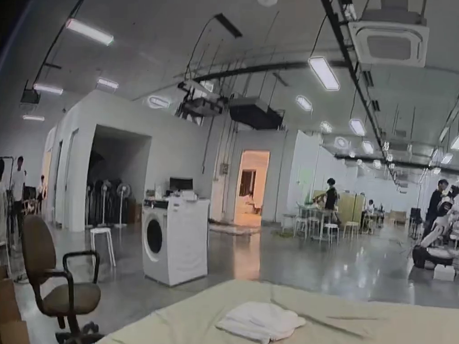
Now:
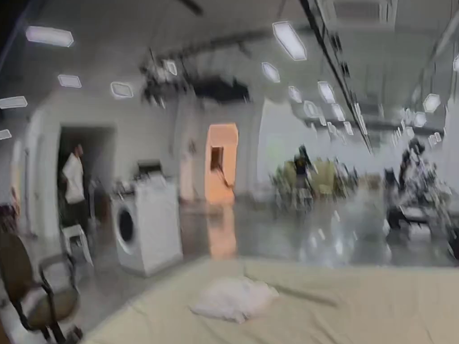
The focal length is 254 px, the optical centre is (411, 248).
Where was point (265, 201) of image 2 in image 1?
[292, 229]
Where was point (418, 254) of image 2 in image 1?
[442, 293]
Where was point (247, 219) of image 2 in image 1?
[273, 245]
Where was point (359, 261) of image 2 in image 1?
[382, 296]
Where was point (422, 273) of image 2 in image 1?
[448, 311]
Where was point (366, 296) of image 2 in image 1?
[392, 331]
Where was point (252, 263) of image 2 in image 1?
[279, 288]
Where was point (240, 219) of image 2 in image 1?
[266, 245]
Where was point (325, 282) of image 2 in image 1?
[351, 314]
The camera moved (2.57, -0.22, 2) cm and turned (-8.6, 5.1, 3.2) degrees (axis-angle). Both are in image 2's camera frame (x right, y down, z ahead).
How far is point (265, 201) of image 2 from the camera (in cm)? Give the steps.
Match in image 1: (292, 229)
Lens distortion: too large to triangulate
Depth by eye ≈ 577.3 cm
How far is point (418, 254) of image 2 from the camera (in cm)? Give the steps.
Match in image 1: (442, 293)
Lens distortion: small
Corrected for the turn = (442, 293) rotated by (8.6, -5.1, -3.2) degrees = (420, 253)
Disparity in x = 420 - 418 = 2 px, too small to triangulate
Depth by eye ≈ 316.0 cm
